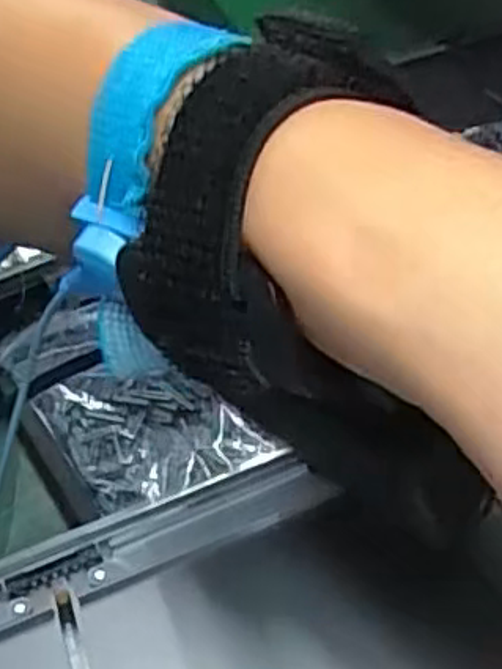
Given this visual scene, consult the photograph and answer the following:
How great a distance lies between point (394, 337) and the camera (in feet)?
0.39

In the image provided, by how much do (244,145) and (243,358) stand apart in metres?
0.03

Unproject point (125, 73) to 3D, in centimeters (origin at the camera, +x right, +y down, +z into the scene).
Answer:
(-2.2, -4.5, 16.0)

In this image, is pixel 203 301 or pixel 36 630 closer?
pixel 203 301

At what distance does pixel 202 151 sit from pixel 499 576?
0.11m

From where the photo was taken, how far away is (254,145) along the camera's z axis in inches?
5.28

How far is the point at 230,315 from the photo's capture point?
14.4cm

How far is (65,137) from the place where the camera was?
0.21 m

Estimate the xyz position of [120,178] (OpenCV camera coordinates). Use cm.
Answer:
(-2.3, -2.7, 15.7)

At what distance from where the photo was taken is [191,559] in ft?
0.67

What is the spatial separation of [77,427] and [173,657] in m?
0.26

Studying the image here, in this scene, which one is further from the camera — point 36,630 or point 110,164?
point 36,630

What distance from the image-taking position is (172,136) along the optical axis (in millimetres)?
144

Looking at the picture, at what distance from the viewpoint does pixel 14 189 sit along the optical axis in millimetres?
224

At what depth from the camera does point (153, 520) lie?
206 mm

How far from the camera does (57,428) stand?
1.453 ft

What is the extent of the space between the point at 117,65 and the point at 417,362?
0.268 ft

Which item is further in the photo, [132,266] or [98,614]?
[98,614]

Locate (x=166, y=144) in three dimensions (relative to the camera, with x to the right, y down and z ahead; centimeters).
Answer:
(-1.4, -3.0, 14.5)

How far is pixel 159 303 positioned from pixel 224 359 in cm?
1.5
